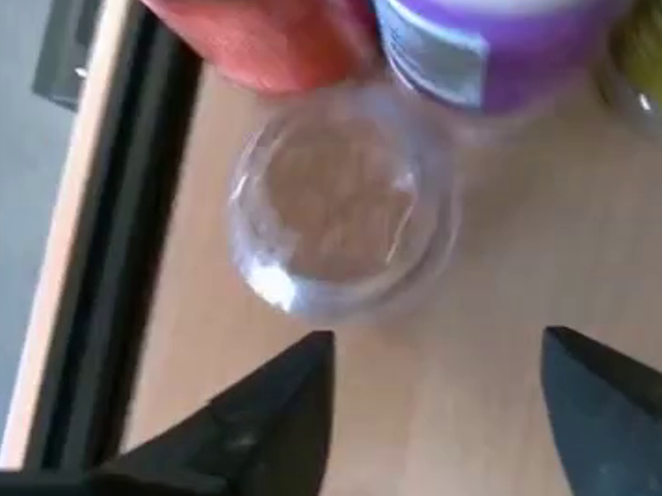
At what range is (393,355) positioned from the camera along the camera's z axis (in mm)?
138

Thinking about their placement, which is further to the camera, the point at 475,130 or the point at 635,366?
the point at 475,130

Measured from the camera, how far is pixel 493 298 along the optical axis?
0.135m

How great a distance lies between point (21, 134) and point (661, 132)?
111.7 centimetres

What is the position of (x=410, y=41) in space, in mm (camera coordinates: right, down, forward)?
(14, -35, 101)

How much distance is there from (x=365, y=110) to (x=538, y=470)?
0.092 m

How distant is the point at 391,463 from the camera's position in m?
0.137

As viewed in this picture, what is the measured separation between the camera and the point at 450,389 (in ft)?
0.444

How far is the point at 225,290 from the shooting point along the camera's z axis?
14.7 cm

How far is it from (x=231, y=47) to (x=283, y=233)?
47mm

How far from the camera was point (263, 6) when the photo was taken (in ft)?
0.324

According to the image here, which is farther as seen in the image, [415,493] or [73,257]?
[73,257]

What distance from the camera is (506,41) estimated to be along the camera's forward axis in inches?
3.50

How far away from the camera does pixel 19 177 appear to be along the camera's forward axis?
1.050 metres

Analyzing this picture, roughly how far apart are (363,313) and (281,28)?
0.065 metres

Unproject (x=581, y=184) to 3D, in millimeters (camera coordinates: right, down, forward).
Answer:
(57, -14, 132)

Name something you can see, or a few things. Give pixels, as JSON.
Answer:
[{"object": "clear-topped spice jar", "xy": [339, 214]}]

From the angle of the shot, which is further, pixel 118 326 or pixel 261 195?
pixel 118 326
